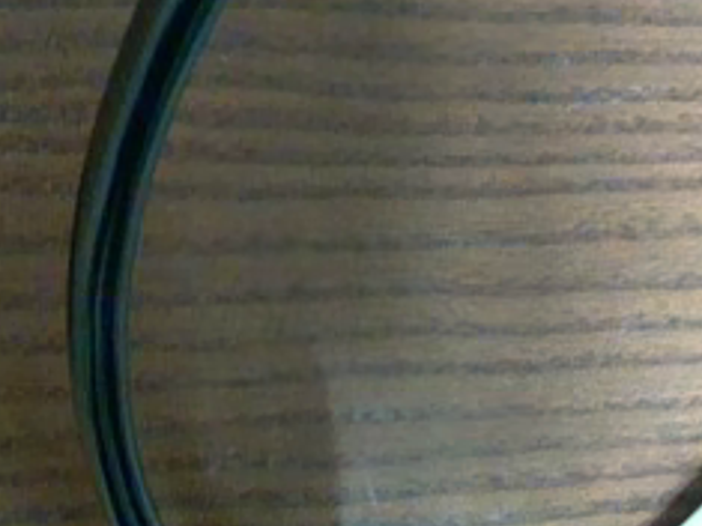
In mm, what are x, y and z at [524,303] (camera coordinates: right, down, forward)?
(19, 5, 112)

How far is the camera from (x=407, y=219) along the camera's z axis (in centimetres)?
10.7

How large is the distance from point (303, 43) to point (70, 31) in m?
0.023

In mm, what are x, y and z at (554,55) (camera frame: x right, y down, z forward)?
(21, -22, 110)

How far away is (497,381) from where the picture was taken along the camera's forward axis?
112 mm

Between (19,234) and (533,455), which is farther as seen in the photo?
(533,455)

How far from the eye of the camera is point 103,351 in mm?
96

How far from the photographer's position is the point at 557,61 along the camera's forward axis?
0.362 ft

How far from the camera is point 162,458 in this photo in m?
0.101

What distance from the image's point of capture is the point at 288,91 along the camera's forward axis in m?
0.101

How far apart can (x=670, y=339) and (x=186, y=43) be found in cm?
6.6

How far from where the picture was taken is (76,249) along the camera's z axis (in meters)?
0.095

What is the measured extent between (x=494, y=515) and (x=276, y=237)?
0.042 metres

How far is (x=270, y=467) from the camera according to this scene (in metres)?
0.105

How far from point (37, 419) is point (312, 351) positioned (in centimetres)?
3.0

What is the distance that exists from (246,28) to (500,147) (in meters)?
0.030

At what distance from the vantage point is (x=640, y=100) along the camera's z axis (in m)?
0.114

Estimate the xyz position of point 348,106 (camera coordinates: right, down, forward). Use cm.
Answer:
(-0.1, -1.6, 10.3)
